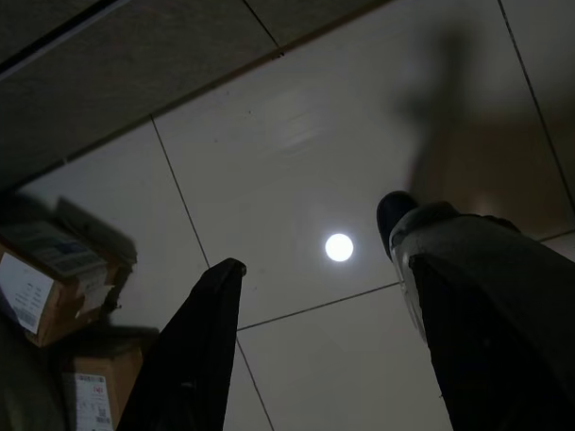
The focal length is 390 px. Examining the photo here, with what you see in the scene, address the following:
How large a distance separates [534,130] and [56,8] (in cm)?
60.5

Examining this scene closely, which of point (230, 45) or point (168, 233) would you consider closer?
point (230, 45)

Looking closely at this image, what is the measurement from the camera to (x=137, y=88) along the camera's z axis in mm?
542

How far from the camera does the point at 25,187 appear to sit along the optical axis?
0.773 metres

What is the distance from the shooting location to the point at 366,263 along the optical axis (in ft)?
2.093

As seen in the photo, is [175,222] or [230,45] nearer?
[230,45]

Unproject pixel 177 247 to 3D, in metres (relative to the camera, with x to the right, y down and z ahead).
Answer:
(-0.203, 0.059, 0.710)

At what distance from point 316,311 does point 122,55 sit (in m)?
0.482

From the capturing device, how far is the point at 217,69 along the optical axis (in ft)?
1.875

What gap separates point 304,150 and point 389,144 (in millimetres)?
135

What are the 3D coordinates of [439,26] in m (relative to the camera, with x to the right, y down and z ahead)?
(0.223, -0.277, 0.561)

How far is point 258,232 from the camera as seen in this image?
672mm

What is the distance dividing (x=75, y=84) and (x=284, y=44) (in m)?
0.293

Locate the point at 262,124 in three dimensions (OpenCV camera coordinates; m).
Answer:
(-0.041, -0.151, 0.642)

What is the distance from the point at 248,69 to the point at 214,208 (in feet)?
0.797

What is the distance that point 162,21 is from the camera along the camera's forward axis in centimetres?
41.9

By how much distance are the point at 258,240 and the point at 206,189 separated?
130mm

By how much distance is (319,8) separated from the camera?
506mm

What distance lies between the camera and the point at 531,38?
532mm

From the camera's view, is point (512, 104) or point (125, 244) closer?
point (512, 104)

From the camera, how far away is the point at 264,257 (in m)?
0.675
